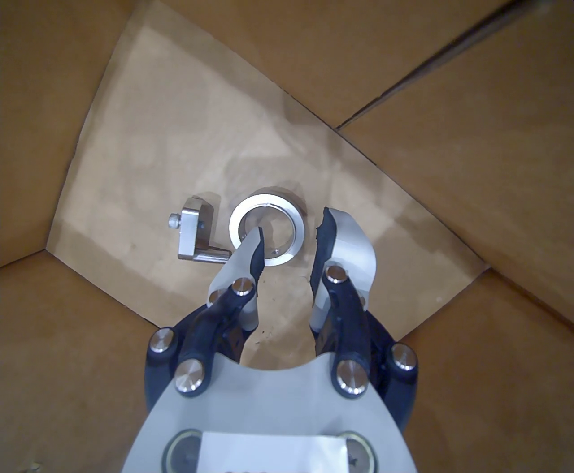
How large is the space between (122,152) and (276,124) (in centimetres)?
10.7

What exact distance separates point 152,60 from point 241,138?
7.1cm

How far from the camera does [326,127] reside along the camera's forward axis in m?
0.126

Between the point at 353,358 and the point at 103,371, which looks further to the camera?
the point at 103,371

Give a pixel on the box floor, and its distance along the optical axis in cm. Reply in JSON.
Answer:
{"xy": [179, 134], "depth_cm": 13.5}

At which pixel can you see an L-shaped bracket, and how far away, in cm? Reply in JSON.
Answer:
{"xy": [192, 229], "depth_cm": 13.1}

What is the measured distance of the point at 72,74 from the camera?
0.370ft

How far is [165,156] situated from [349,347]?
0.149m

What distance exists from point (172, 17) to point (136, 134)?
0.238 feet

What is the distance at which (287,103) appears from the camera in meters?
0.124

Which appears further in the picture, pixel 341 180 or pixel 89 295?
pixel 89 295

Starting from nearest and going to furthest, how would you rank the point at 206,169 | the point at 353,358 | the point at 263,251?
the point at 353,358
the point at 263,251
the point at 206,169

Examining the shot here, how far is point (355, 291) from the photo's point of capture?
0.267ft

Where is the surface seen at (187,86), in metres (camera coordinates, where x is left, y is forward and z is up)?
(0.056, 0.126, 0.085)

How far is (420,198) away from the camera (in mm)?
125

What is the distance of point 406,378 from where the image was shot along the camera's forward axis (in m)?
0.062

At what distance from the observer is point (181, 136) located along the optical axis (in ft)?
0.444

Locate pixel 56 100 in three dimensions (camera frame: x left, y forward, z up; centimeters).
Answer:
(13.2, 11.4, 7.5)

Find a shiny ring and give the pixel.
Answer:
(269, 199)

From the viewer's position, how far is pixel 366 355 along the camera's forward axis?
2.45 inches
